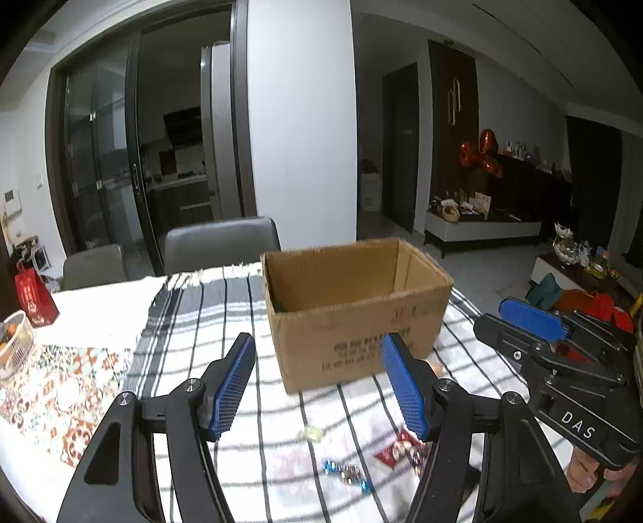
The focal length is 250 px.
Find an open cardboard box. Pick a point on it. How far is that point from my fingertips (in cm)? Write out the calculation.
Where the fingertips would meet: at (318, 338), depth: about 13.1 cm
Open cardboard box: at (358, 322), depth: about 26.4 cm
Ahead = object depth - fingertip depth = 26.4 - 13.1 = 13.3 cm
Right of the fingertips: about 4.4 cm
Down from the fingertips: about 1.8 cm
Distance = sqrt(ahead^2 + right^2 + down^2) = sqrt(13.3^2 + 4.4^2 + 1.8^2) = 14.1 cm
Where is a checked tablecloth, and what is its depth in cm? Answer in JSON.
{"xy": [201, 314], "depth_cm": 47.4}
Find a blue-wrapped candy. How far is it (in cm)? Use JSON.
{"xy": [346, 475], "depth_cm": 20.5}
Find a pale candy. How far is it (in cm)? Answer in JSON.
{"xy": [312, 433], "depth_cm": 25.4}
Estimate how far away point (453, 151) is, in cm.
202.6
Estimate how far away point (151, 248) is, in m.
1.36
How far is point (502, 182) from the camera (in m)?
2.15
